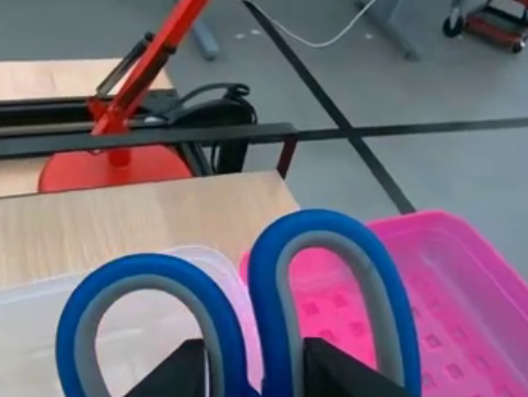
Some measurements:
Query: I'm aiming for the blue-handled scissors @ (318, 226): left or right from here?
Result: right
